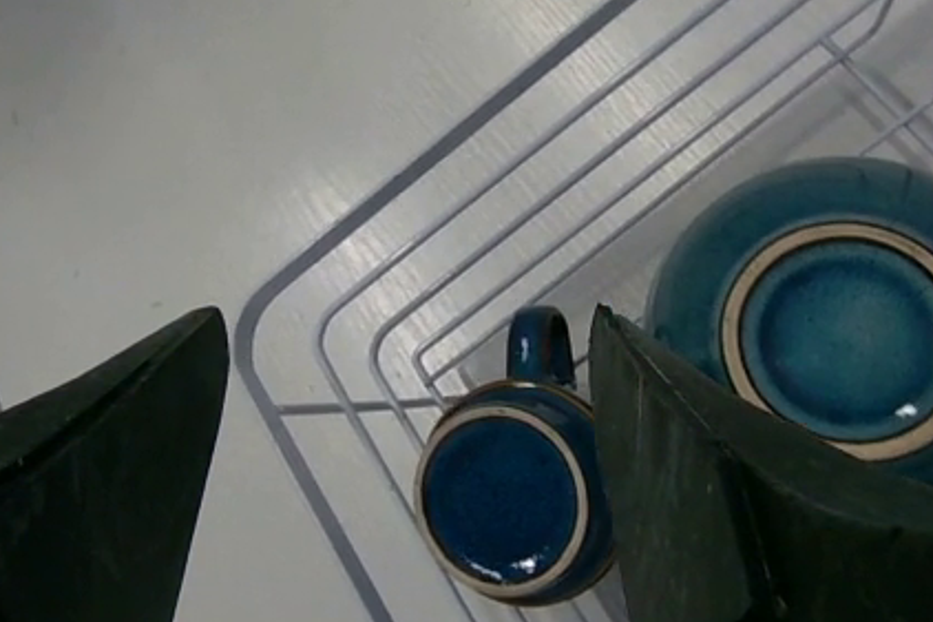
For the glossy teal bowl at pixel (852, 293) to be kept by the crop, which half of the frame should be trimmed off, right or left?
Left
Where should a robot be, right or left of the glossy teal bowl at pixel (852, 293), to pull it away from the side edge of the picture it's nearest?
Left
